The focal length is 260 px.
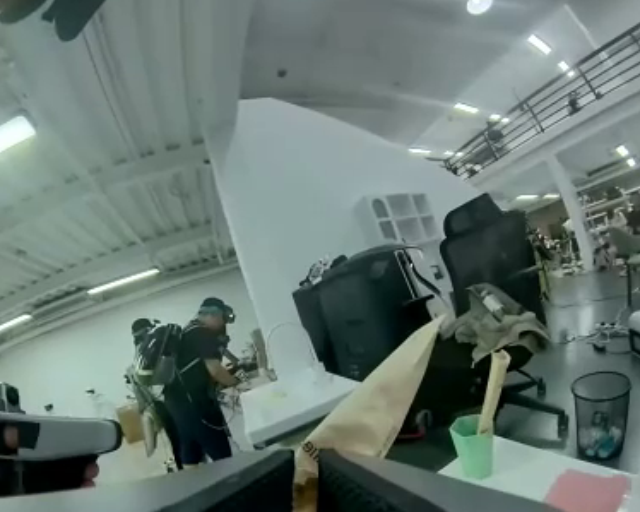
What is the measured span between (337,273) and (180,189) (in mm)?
2416

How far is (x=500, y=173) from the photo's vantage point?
5.146 meters

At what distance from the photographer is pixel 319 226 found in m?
2.810

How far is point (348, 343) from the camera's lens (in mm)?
1465

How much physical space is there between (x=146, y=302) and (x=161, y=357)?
3.217 meters

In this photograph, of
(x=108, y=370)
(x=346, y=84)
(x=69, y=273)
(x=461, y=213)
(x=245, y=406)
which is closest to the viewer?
(x=245, y=406)

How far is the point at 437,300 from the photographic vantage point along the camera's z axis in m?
1.450

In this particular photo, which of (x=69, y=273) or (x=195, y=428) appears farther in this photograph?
(x=69, y=273)

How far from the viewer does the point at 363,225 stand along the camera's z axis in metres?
3.066

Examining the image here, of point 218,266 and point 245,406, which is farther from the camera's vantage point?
point 218,266

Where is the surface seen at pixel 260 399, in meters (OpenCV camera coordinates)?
(-0.307, 0.731, 1.168)

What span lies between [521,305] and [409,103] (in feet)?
24.185

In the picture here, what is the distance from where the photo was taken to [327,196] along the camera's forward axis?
300.8cm

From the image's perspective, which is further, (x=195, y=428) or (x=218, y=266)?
(x=218, y=266)

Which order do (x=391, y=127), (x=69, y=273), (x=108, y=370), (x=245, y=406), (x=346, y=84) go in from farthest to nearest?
(x=391, y=127) → (x=346, y=84) → (x=108, y=370) → (x=69, y=273) → (x=245, y=406)

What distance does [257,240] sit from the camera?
5.925ft

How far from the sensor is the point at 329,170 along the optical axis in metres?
3.167

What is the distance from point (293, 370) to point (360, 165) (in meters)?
2.720

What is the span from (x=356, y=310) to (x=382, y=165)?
2.707 m

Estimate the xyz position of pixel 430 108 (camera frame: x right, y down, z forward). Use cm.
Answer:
(295.5, -411.2, 669.1)

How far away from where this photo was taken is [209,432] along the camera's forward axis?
5.139 ft

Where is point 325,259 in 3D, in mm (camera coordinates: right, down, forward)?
(39, 20, 1705)

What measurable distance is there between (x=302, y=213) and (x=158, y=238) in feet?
7.752
